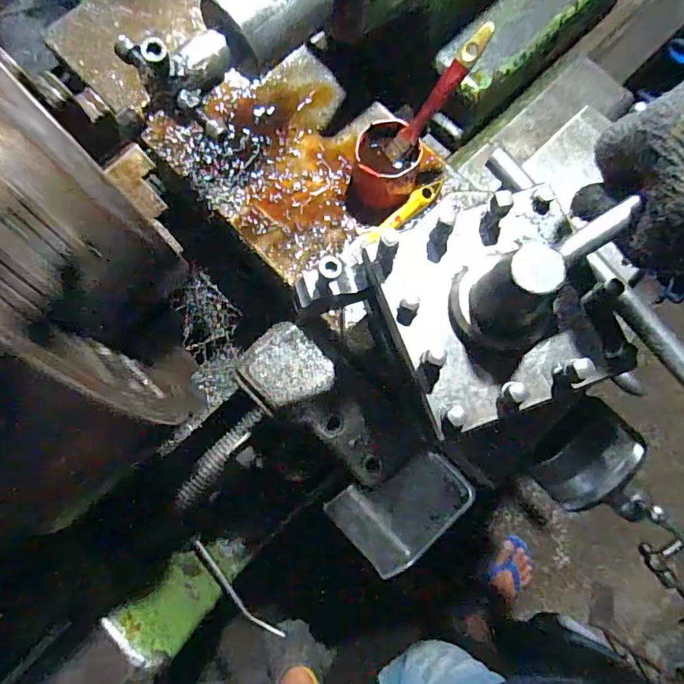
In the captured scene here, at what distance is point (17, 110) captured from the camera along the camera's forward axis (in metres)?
0.26

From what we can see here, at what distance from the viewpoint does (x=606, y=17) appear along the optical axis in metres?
0.67

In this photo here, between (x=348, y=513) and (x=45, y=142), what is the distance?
432 millimetres

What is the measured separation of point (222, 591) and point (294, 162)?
2.001 feet

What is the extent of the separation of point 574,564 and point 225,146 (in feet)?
4.33

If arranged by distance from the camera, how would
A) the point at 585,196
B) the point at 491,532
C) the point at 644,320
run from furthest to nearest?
1. the point at 491,532
2. the point at 644,320
3. the point at 585,196

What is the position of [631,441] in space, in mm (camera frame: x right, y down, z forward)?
(281, 97, 474)

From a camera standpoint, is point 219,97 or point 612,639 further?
point 612,639

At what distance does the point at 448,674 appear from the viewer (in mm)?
645

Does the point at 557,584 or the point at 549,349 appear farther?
the point at 557,584

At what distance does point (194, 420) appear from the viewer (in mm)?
671

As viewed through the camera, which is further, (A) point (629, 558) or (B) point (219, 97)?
(A) point (629, 558)

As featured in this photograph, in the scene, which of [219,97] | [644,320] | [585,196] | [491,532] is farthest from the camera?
[491,532]

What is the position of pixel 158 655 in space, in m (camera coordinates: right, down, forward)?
(-0.198, 0.338, 0.525)

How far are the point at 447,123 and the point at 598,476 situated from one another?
438 mm

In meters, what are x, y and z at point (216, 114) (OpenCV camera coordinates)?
(-0.136, -0.246, 0.527)

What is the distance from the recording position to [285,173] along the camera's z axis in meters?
0.52

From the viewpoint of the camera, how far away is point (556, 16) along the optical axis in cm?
57.0

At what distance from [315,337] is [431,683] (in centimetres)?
49.2

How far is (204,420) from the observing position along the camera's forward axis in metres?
0.67

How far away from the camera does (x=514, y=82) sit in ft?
1.91

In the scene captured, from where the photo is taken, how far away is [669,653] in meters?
1.09

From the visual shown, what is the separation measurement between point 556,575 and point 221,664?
88.1 cm
